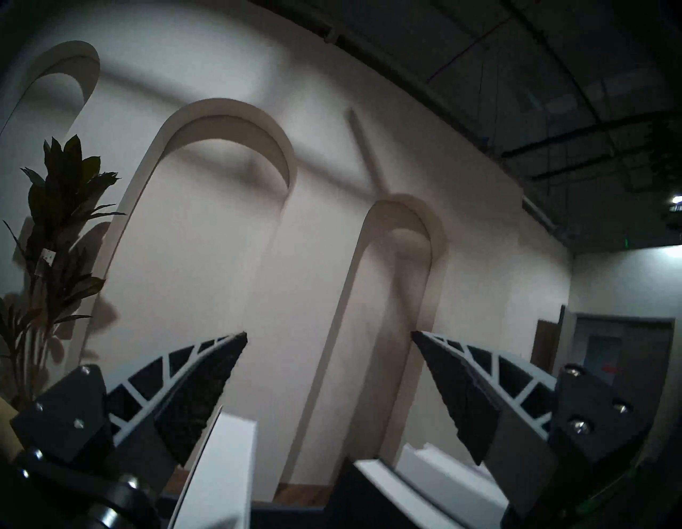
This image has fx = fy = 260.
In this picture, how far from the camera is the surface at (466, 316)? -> I'd estimate 2.002 metres.
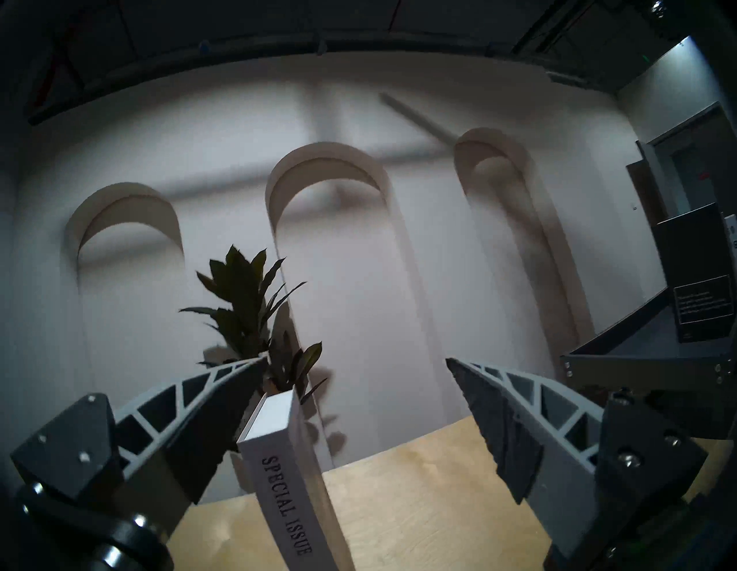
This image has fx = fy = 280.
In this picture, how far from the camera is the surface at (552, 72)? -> I'd estimate 2.570 metres.
